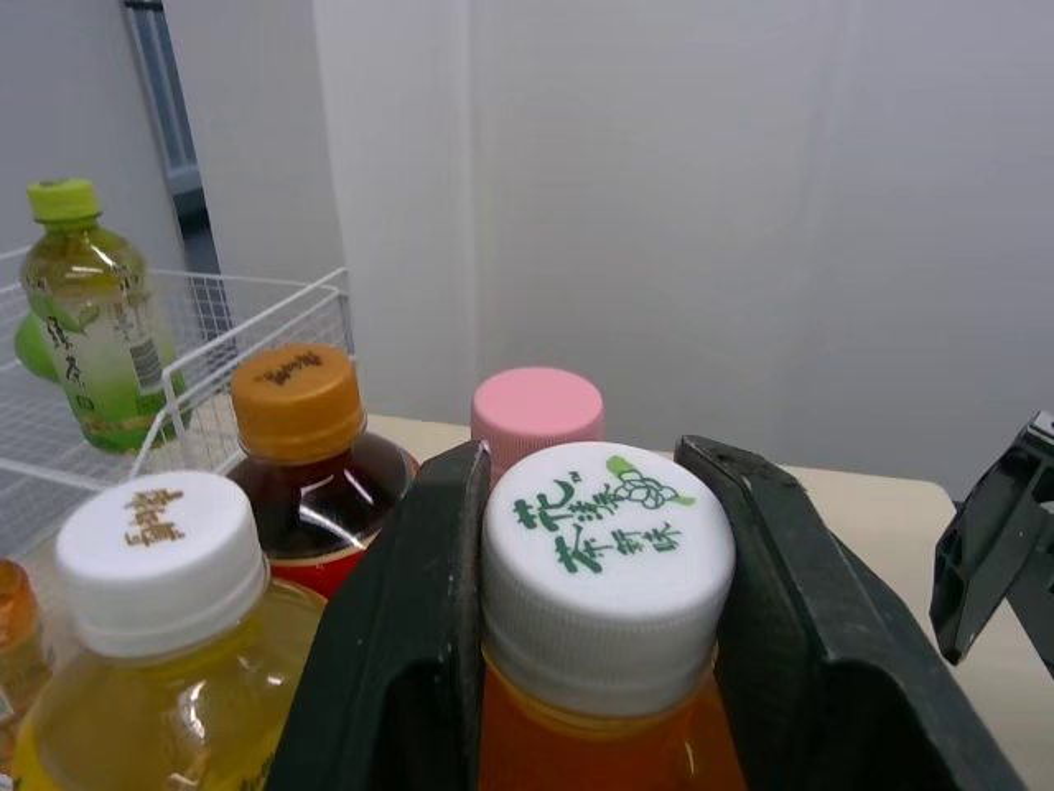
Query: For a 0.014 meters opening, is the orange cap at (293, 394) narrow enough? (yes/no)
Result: no
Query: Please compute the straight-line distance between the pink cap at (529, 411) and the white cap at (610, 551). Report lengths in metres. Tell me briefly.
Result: My estimate is 0.064 meters.
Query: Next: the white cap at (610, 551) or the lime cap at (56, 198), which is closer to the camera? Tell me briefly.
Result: The white cap is closer.
